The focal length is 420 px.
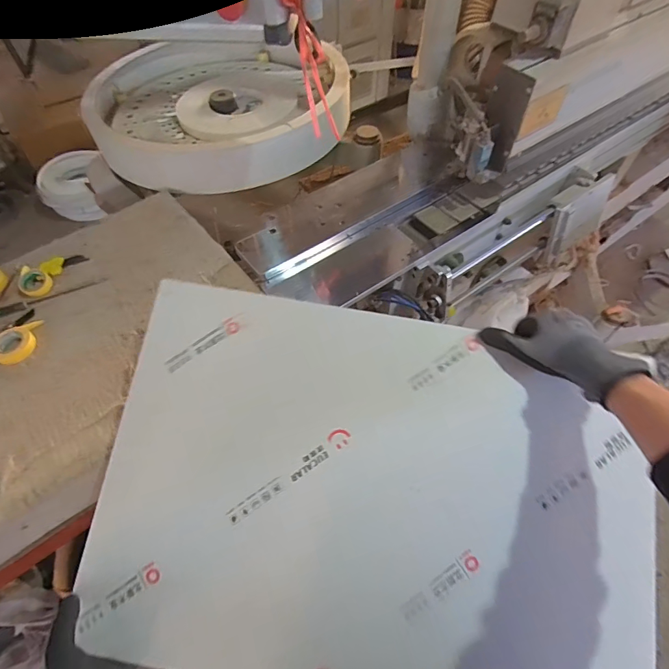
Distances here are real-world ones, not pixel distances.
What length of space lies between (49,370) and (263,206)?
161.1 centimetres

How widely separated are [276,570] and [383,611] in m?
0.14

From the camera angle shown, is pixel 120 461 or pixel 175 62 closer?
pixel 120 461

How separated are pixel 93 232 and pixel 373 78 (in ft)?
7.01

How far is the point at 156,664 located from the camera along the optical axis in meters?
0.48

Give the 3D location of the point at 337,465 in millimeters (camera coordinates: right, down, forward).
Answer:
(4, 165, 532)

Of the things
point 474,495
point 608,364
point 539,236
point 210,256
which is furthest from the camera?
point 539,236

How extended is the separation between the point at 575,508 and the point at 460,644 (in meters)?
0.21

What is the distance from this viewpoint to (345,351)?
551 mm

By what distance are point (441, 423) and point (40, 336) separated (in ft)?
2.19

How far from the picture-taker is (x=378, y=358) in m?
0.55

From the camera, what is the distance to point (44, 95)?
6.971ft

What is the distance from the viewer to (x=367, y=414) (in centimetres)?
54.0

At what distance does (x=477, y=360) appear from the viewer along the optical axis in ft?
1.83

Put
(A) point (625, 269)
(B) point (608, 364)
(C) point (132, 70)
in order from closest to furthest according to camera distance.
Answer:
(B) point (608, 364) → (C) point (132, 70) → (A) point (625, 269)

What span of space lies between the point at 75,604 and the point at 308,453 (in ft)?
1.02

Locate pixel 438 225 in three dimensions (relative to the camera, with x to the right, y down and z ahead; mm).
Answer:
(212, -223, 865)

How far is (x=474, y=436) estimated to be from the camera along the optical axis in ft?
1.76

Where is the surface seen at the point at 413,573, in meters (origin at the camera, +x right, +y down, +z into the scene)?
(0.094, 0.284, 0.502)

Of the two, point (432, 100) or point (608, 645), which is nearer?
point (608, 645)

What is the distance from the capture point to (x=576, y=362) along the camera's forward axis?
0.49m

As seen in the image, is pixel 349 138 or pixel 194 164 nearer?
pixel 194 164

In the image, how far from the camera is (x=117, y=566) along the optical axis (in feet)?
1.66
